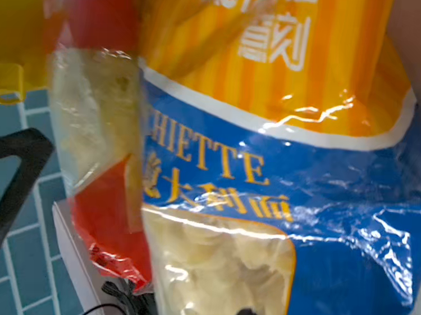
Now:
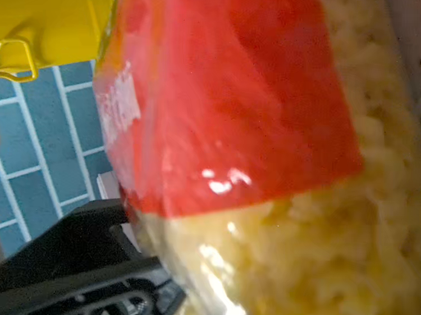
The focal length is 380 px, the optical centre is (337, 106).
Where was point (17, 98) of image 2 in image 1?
out of view
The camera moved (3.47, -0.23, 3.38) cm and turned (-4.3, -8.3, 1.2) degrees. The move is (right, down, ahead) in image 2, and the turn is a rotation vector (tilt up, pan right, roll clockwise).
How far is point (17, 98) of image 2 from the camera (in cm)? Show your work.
Match in image 1: out of view, so can't triangulate
Depth ≈ 45.2 cm
